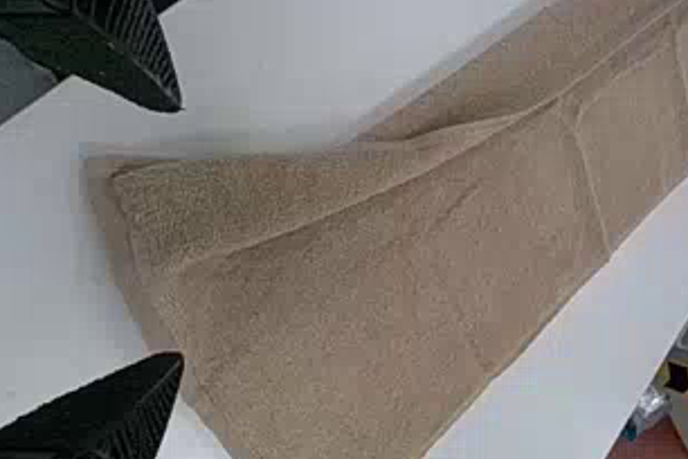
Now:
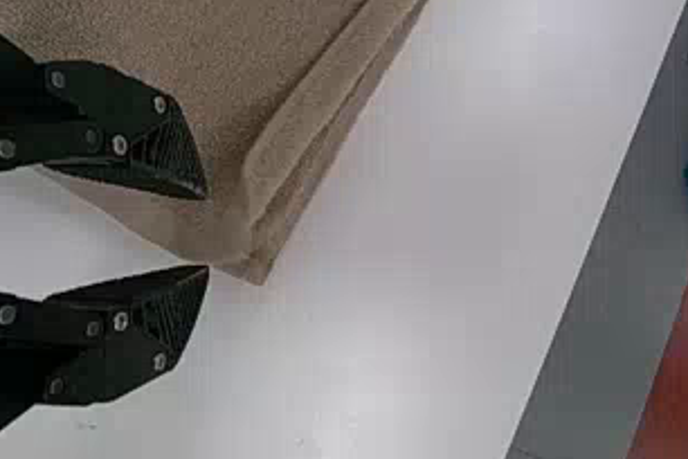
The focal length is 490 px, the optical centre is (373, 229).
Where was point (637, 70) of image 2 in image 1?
[610, 427]
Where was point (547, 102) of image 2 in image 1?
[551, 450]
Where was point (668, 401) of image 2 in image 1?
out of view
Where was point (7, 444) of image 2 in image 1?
out of view
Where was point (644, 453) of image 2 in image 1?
out of view
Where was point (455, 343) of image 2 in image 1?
out of view
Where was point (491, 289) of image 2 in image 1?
out of view
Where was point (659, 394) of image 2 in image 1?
out of view
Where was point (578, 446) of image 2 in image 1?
out of view
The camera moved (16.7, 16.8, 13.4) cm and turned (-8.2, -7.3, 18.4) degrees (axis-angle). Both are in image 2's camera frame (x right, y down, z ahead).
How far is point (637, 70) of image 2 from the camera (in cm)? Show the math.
Same point in image 1: (610, 427)
Lens distortion: small
Corrected for the turn = (610, 427) rotated by (8.2, 7.3, -18.4) degrees = (724, 266)
Shift in y = 266 - 70 = 196 px
Pixels from centre = 266 - 229 = 37 px
Depth = (focal length * move down - pixels from centre * move ahead) / shift = (490 * 16.8 - 37 * 13.4) / 196 = (8232 - 495.8) / 196 = 7736.2 / 196 = 39.5 cm
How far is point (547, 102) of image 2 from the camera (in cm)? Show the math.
Same point in image 1: (551, 450)
Lens distortion: small
Corrected for the turn = (551, 450) rotated by (8.2, 7.3, -18.4) degrees = (667, 305)
Shift in y = 305 - 102 = 203 px
Pixels from centre = 305 - 229 = 76 px
Depth = (focal length * move down - pixels from centre * move ahead) / shift = (490 * 16.8 - 76 * 13.4) / 203 = (8232 - 1018.4) / 203 = 7213.6 / 203 = 35.5 cm
